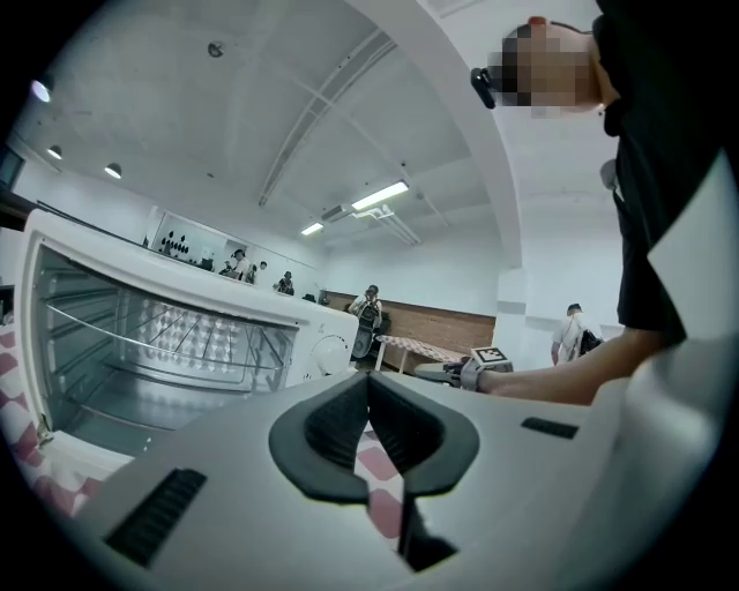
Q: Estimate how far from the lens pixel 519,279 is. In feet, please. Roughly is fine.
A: 7 feet
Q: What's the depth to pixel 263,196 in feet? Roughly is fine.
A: 14 feet
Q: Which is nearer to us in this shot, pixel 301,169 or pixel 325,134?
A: pixel 325,134
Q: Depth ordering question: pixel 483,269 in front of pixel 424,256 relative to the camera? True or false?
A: true
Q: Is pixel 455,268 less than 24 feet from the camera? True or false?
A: true
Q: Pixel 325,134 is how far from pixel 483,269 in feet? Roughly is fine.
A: 11 feet
